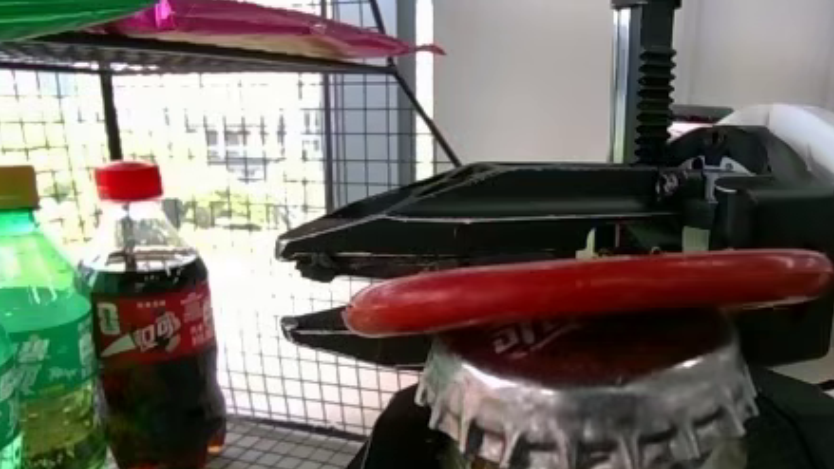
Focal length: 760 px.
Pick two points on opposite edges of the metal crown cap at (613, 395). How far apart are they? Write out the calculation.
Real size ≈ 3.1 cm
Edges: (430, 409), (753, 386)
Size in the image = √((753 - 430)² + (409 - 386)²) = 324 px
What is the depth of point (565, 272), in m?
0.065
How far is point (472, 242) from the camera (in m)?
0.117
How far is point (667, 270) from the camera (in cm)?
6.3
